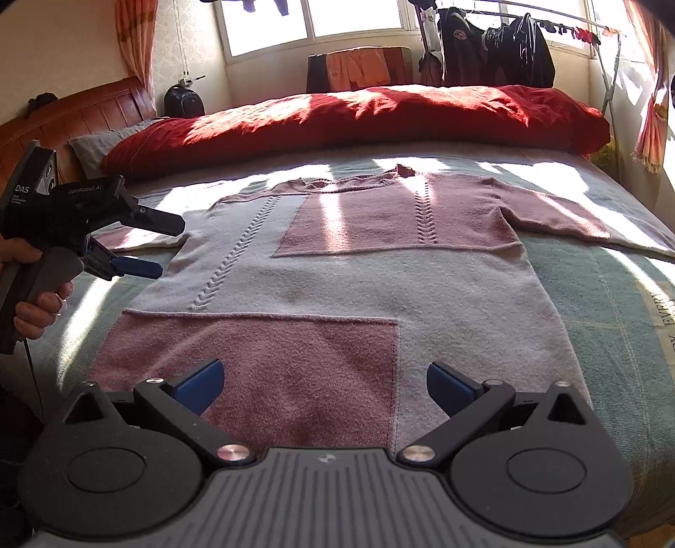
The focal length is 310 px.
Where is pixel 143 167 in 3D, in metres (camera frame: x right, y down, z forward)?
(-0.686, -0.458, 0.970)

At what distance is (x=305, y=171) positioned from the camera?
2.143 ft

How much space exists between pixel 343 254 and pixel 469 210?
0.179 metres

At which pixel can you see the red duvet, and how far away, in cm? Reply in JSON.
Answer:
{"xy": [359, 118], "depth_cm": 72.9}

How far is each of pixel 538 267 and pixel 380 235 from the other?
0.596ft

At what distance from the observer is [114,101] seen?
3.780ft

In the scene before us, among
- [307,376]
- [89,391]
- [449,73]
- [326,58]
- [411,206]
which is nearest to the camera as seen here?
[89,391]

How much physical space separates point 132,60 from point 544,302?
6.799 ft

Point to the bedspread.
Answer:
(611, 304)

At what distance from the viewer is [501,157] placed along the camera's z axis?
23.28 inches

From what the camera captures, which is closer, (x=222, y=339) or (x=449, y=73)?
(x=222, y=339)

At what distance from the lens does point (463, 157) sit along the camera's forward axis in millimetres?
601

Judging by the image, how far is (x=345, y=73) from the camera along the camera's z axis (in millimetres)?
1562

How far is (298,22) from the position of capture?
1.863 m

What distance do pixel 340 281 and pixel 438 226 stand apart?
14.2cm

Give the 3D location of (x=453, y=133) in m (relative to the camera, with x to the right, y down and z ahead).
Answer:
(0.326, -0.402, 0.691)

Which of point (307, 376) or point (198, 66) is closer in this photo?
point (307, 376)

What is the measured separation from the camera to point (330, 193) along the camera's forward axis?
0.493 m

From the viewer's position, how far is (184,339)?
27.1 centimetres
